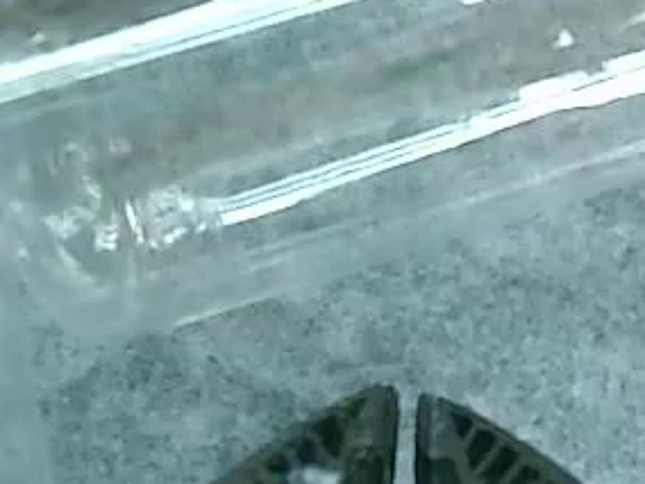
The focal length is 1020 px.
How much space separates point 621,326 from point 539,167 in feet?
0.08

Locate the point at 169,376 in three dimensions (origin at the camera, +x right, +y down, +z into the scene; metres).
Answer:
(-0.020, 0.018, 0.144)

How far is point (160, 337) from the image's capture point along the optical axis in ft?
0.47

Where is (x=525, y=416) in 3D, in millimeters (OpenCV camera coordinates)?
(27, 23, 134)

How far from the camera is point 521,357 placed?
0.441ft

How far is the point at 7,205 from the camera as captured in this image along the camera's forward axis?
0.492 ft

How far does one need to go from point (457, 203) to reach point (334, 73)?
2.5 cm

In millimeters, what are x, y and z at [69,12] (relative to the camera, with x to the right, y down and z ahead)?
(-35, -33, 152)

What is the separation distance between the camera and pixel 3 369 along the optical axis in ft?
0.48

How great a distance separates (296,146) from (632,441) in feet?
0.20

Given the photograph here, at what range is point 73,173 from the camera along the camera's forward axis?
148 millimetres

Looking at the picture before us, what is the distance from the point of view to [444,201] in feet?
0.46

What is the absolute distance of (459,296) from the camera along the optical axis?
0.450 feet

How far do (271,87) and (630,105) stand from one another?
5.0 cm

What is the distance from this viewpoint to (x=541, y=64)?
0.14 meters

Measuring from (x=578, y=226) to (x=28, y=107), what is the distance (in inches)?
3.06

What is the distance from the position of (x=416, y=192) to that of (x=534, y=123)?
0.02 meters

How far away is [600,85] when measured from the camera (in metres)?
0.14
